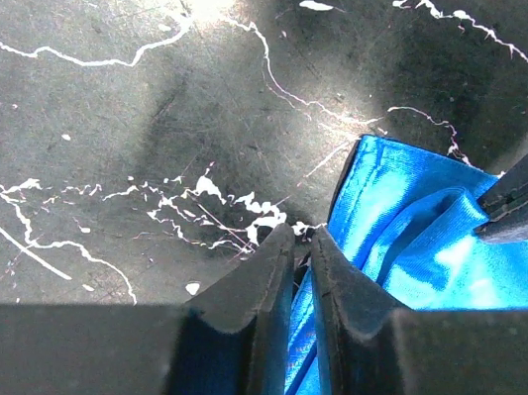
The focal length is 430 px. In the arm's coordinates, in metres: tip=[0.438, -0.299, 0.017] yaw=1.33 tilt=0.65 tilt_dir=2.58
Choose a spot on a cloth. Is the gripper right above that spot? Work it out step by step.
Cloth: at (408, 216)
Where the gripper would land: (298, 229)
Gap right in the picture ≈ 0.038 m
Gap up in the picture ≈ 0.004 m
Picture right, in the arm's axes = (cos(yaw), sin(yaw)) = (cos(1.33), sin(1.33)) = (0.238, 0.971)
Picture up, in the arm's axes = (-sin(yaw), cos(yaw)) = (-0.971, 0.238)
Move = gap right × picture right + gap up × picture up = 0.038 × (0.238, 0.971) + 0.004 × (-0.971, 0.238) = (0.005, 0.038) m
New position = tip + move = (0.438, -0.299) + (0.005, 0.038) = (0.443, -0.261) m
Length of the move = √(0.005² + 0.038²) = 0.038 m
Lined up (within 0.02 m)? 0.038 ≥ 0.02, so no
